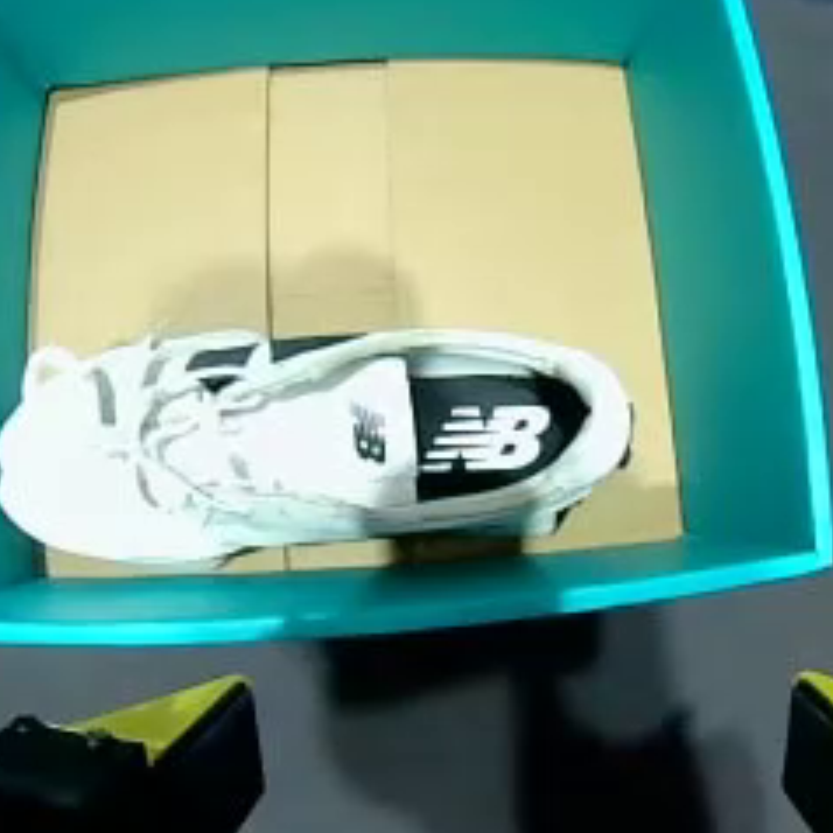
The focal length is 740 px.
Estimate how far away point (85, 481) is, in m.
0.278
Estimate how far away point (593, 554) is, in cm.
35.0
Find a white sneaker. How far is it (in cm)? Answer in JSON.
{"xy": [316, 442], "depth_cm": 27.1}
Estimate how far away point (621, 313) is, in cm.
40.4
